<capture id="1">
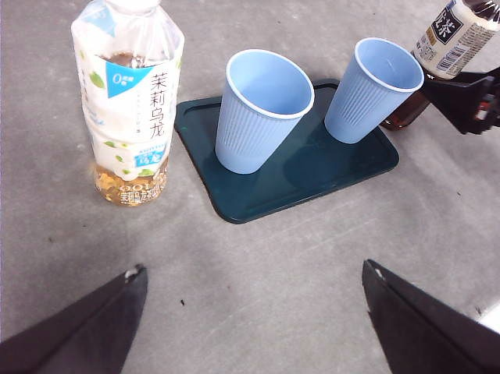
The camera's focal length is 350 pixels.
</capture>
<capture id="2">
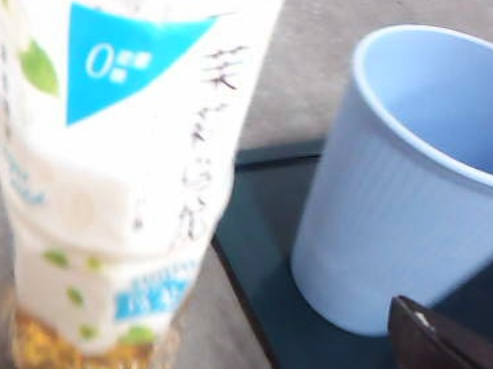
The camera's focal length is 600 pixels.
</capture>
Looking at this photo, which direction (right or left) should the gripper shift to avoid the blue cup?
Left.
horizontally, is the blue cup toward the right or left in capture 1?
Right.
